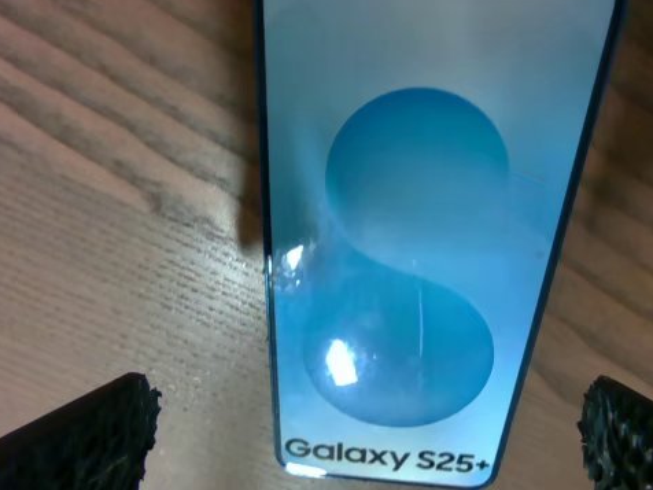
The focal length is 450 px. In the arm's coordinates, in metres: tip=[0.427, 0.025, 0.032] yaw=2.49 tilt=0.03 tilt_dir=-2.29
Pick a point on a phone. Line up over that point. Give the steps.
Phone: at (431, 91)
Spot straight below the gripper: (368, 320)
Offset right in the image: about 0.014 m
Offset up in the image: about 0.061 m
Image right, in the arm's axes = (cos(yaw), sin(yaw)) = (cos(2.49), sin(2.49)) = (-0.795, 0.606)
Image up, in the arm's axes = (-sin(yaw), cos(yaw)) = (-0.606, -0.795)
Move = offset right * image right + offset up * image up = 0.014 * (-0.795, 0.606) + 0.061 * (-0.606, -0.795) = (-0.048, -0.040) m
Goal = tip + move = (0.427, 0.025) + (-0.048, -0.040) = (0.379, -0.015) m
Distance to move = sqrt((-0.048)^2 + (-0.040)^2) = 0.062 m
Lined up to begin with (within 0.02 m)? 0.062 >= 0.02, so no
